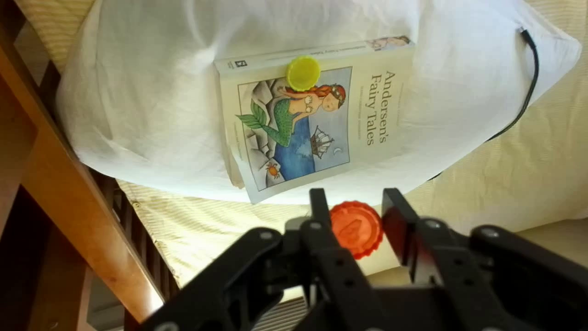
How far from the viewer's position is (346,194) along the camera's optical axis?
19.00 inches

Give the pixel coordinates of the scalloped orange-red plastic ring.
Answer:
(358, 232)

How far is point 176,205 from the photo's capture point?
0.63 meters

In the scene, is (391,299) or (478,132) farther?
(478,132)

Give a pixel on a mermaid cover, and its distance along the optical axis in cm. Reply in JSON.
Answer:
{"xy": [317, 121], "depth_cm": 33.7}

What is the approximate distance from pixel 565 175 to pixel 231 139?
4.330 ft

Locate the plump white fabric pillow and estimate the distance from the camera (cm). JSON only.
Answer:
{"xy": [138, 115], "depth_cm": 30.8}

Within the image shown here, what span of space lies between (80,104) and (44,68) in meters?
0.12

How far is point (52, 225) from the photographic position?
0.55 m

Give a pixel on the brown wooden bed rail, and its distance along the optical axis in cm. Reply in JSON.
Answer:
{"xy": [68, 197], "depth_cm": 43.0}

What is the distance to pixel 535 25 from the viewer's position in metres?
0.47

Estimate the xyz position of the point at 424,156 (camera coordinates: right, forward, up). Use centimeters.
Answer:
(17.7, 46.7, 1.7)

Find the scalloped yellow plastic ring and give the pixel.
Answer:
[302,73]

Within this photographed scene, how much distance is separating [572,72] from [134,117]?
1.00m

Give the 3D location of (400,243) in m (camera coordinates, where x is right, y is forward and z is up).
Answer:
(0.044, 0.141, -0.031)

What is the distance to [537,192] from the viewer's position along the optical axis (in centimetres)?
118.5

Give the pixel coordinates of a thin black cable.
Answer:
[535, 73]

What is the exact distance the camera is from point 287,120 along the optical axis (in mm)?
322

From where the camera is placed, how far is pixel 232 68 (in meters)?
0.28

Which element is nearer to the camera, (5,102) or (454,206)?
(5,102)

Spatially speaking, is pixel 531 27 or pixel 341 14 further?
pixel 531 27

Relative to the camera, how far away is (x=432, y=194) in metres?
0.97

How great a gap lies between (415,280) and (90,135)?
35.6cm
